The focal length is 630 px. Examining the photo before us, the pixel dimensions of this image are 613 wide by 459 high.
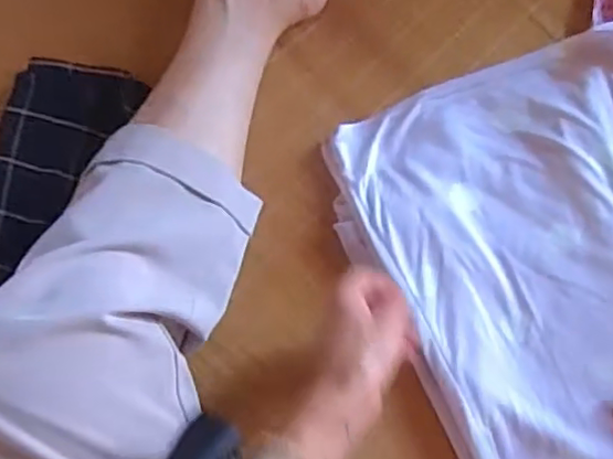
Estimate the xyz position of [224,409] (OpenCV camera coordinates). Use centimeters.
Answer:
(-6.7, 15.5, 55.3)

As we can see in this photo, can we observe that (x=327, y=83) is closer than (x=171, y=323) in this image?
No

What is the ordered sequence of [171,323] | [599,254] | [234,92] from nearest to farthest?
[171,323]
[599,254]
[234,92]

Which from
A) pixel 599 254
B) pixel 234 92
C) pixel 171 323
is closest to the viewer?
pixel 171 323

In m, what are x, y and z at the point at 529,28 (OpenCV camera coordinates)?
(0.217, -0.193, 0.619)

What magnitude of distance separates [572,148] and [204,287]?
13.41 inches

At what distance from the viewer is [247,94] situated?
612 mm

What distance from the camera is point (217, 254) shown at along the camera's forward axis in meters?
0.514

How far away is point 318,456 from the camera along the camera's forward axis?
1.262 ft

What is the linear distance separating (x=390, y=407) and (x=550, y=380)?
14.4 cm

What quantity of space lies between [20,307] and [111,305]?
0.049 metres

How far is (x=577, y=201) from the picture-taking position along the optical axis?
549 millimetres

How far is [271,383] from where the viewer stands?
56.5 centimetres

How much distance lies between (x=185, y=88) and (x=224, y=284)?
6.47 inches

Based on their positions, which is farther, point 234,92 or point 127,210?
point 234,92

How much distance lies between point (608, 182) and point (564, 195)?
0.042m

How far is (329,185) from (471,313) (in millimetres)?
175

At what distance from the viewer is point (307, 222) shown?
59.5 cm

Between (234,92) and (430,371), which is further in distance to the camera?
(234,92)

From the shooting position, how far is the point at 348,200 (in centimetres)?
57.2

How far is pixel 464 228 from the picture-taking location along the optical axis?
0.553 m

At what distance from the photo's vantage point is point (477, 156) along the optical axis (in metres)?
0.573

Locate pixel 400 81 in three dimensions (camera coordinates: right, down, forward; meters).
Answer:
(0.093, -0.137, 0.627)
